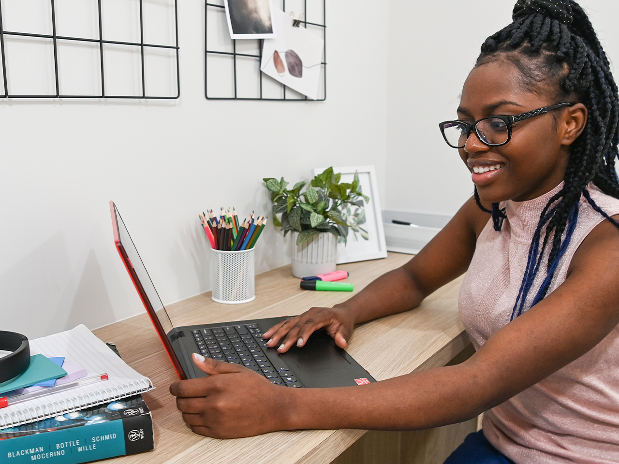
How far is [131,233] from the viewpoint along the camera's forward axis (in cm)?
106

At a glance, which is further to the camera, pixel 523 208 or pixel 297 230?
pixel 297 230

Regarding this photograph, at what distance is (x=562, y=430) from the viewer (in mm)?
892

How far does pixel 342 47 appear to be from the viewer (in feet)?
5.06

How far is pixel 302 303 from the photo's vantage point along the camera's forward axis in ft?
3.76

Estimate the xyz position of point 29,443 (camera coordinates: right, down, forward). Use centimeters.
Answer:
(-30, 23, 59)

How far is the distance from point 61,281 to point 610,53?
137 centimetres

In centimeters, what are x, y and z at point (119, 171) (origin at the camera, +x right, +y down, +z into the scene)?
(-35, -11, 102)

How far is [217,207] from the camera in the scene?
1.24 meters

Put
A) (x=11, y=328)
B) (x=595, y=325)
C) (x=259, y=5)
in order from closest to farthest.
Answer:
(x=595, y=325)
(x=11, y=328)
(x=259, y=5)

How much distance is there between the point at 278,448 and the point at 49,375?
0.98ft

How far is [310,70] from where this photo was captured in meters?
1.43

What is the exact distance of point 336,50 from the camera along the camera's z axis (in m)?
1.53

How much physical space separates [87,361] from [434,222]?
45.7 inches

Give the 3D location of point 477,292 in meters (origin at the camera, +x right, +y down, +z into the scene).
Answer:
(0.28, 0.10, 0.97)

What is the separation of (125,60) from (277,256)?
622 mm

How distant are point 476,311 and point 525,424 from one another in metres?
0.19

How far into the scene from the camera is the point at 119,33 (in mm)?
997

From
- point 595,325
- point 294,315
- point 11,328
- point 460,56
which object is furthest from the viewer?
point 460,56

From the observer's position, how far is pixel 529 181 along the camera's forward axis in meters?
0.87

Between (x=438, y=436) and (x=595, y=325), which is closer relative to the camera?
(x=595, y=325)

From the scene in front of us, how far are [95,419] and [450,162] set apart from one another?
1.29 meters

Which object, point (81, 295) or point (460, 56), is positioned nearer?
point (81, 295)
